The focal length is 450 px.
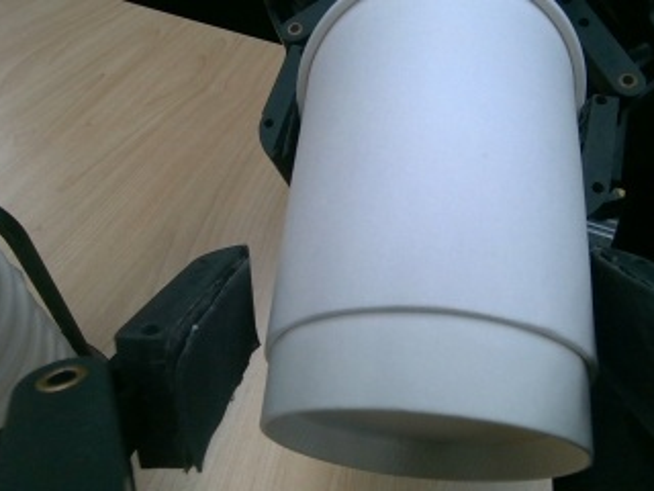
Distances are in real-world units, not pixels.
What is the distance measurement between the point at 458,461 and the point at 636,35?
0.137 meters

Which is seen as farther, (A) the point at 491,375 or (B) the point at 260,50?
(B) the point at 260,50

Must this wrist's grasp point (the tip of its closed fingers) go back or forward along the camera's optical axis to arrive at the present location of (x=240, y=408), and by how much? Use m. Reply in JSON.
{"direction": "forward", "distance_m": 0.133}

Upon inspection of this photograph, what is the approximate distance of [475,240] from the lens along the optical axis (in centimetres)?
6.3

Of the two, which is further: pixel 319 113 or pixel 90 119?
pixel 90 119

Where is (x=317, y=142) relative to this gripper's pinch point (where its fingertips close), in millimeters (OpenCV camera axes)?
(-22, -26, -31)

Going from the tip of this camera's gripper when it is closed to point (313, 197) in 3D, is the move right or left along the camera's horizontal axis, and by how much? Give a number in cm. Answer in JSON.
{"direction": "left", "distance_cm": 2.2}

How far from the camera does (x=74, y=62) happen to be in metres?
0.430

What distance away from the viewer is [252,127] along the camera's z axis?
0.399 metres

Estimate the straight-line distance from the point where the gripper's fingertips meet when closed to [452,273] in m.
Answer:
0.051

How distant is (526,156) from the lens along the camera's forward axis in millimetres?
70

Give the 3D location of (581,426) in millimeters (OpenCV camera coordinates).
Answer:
(38, 27, 62)

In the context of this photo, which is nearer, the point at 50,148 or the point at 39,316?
the point at 39,316

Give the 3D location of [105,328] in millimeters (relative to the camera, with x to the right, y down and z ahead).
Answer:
(-127, 48, 267)

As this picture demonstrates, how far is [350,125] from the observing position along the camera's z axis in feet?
0.252

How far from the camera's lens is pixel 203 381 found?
0.075 m

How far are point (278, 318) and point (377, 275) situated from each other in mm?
19

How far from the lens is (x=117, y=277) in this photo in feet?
0.951

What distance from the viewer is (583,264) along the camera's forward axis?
0.234 ft

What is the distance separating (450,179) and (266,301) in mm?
236

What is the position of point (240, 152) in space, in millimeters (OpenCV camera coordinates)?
(-71, -77, 378)

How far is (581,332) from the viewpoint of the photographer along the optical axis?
65 mm

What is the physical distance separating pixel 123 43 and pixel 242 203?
24.9 centimetres

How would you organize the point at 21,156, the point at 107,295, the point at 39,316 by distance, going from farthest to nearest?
1. the point at 21,156
2. the point at 107,295
3. the point at 39,316

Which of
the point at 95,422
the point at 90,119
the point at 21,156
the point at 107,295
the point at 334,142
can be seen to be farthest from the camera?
the point at 90,119

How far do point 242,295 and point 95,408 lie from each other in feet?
0.119

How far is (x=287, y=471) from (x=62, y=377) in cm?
18.7
